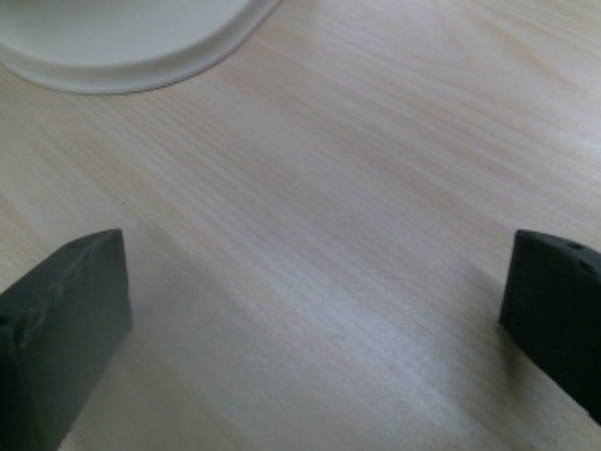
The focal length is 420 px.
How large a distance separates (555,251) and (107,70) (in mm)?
135

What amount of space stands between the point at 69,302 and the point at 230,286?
47mm

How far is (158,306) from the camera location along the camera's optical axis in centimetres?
10.2

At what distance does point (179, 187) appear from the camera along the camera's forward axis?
0.390 ft

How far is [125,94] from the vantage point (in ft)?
0.44

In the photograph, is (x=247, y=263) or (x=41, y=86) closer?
(x=247, y=263)

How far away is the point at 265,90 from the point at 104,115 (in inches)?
2.05

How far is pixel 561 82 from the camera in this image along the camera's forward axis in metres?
0.15

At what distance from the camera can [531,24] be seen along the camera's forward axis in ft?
0.53

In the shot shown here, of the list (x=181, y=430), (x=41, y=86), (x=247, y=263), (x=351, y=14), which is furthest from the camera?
(x=351, y=14)

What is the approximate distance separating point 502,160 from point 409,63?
4.7cm

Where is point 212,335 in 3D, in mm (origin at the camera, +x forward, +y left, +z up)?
(100, 21, -26)

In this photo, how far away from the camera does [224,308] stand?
10.3 centimetres

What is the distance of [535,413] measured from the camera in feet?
0.32

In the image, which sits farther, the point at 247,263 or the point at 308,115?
the point at 308,115

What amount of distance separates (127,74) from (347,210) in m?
0.09

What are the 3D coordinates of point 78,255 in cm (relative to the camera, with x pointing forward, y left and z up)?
(7.0, 3.8, -0.5)

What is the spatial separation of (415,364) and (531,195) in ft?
0.21

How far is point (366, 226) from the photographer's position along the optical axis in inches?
4.65

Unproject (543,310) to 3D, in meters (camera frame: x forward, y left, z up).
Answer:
(0.082, -0.046, -0.016)

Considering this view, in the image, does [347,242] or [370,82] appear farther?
[370,82]

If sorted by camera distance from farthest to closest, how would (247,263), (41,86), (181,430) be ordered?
(41,86)
(247,263)
(181,430)

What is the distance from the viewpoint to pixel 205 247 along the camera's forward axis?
0.11 metres
